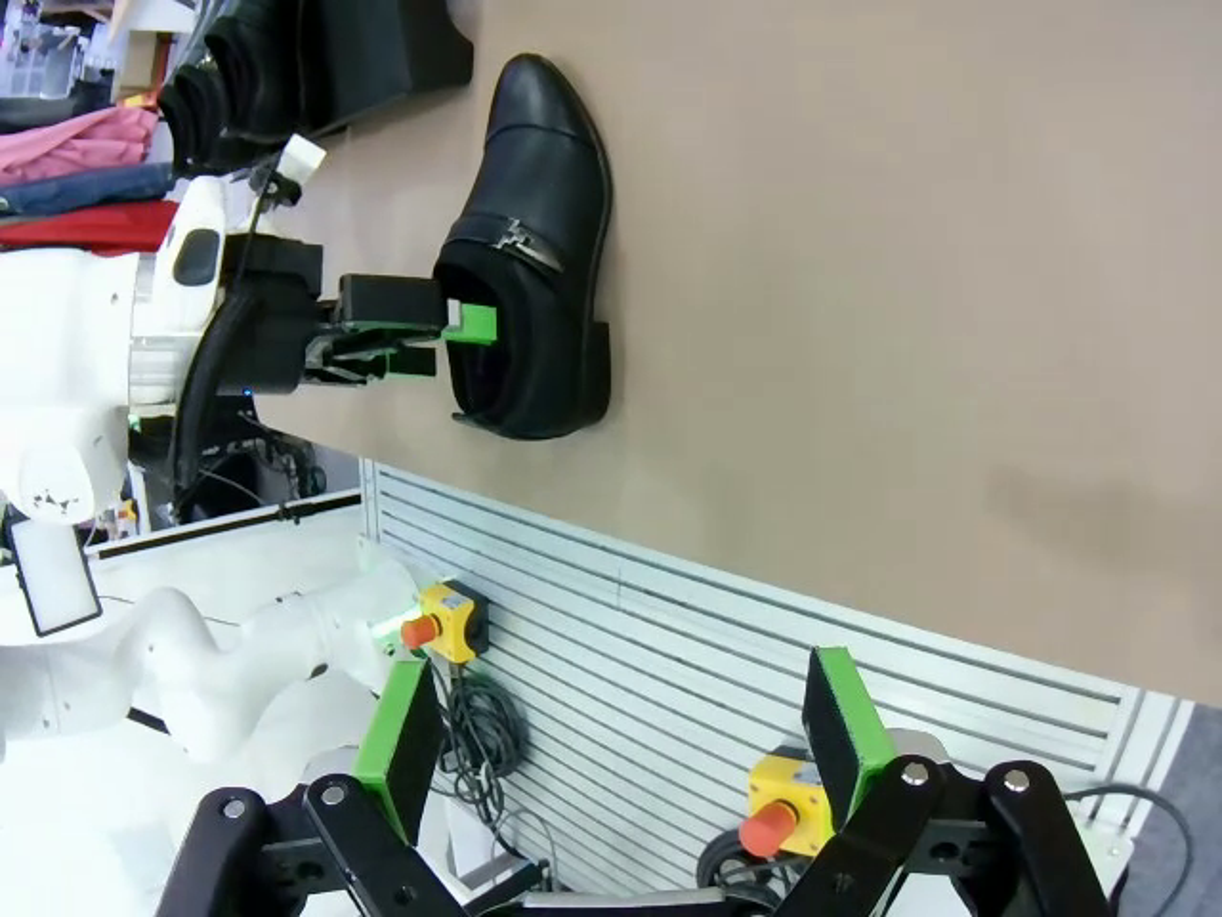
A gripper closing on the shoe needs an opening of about 10.1 cm.
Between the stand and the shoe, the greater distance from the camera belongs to the stand.
